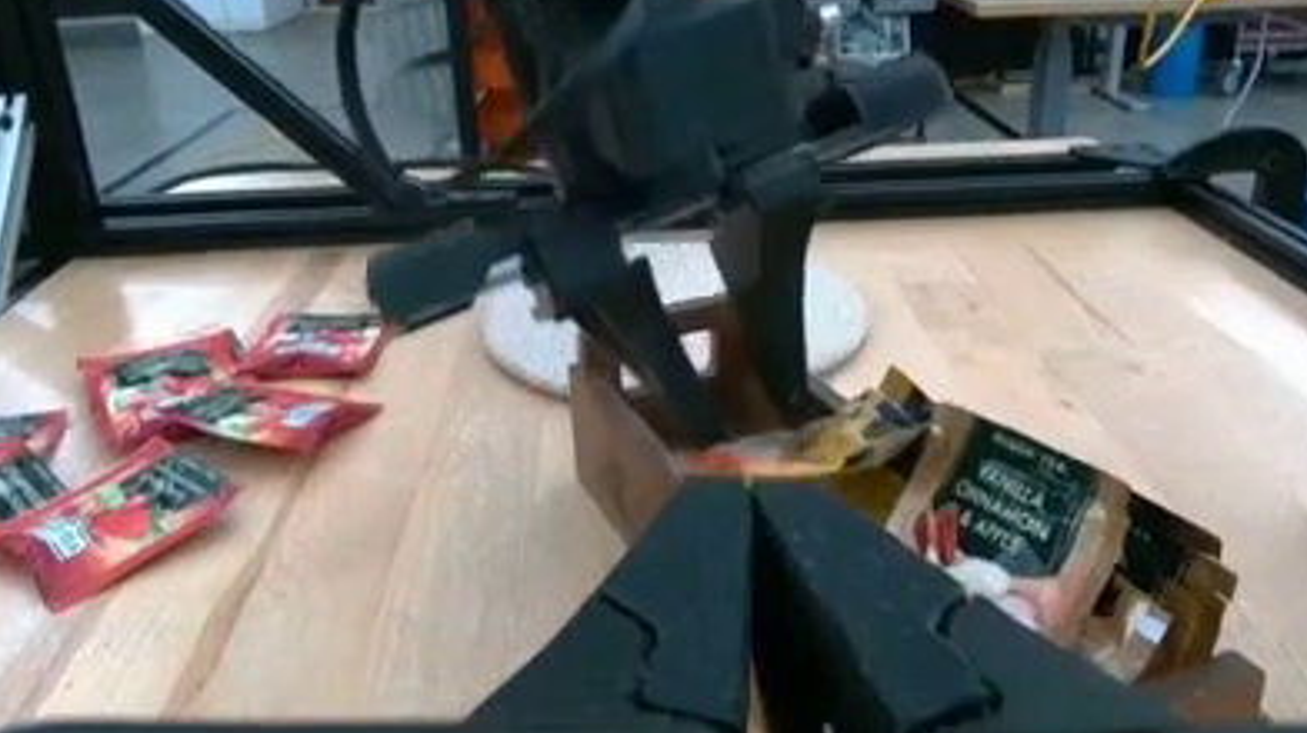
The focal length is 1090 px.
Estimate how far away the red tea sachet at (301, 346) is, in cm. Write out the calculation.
Actual size ≈ 6.9 cm
Endpoints: (248, 346), (381, 346)
Size in pixels = 381 - 248 = 133 px
Distance from the camera = focal length × actual size / size in pixels = 1090 × 6.9 / 133 = 56.5 cm
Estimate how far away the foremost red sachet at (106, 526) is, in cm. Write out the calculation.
Actual size ≈ 7.3 cm
Endpoints: (29, 570), (212, 467)
Size in pixels = √((212 - 29)² + (570 - 467)²) = 210 px
Distance from the camera = focal length × actual size / size in pixels = 1090 × 7.3 / 210 = 37.9 cm
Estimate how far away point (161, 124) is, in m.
4.00
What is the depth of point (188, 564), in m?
0.39
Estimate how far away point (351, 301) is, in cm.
61.6
